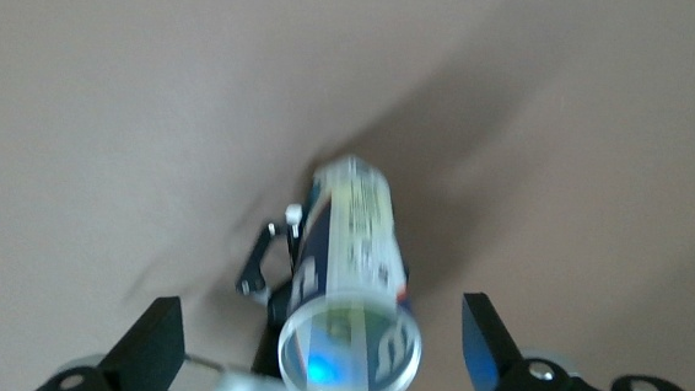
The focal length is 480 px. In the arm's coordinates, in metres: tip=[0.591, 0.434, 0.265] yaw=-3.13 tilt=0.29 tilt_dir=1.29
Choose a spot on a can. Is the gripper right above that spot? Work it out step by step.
Can: pixel (343, 266)
Going straight down, the gripper lands at: (364, 85)
Error right in the image ~ -0.003 m
Error up in the image ~ -0.053 m
Image right, in the arm's axes = (cos(yaw), sin(yaw)) = (cos(-3.13), sin(-3.13)) = (-1.000, -0.012)
Image up, in the arm's axes = (-sin(yaw), cos(yaw)) = (0.012, -1.000)
Move = error right * image right + error up * image up = -0.003 * (-1.000, -0.012) + (-0.053) * (0.012, -1.000) = (0.002, 0.053) m
Target = tip + move = (0.591, 0.434) + (0.002, 0.053) = (0.593, 0.487) m
Distance to move = sqrt(0.002**2 + 0.053**2) = 0.053 m
Lined up (within 0.02 m)? 0.053 >= 0.02, so no
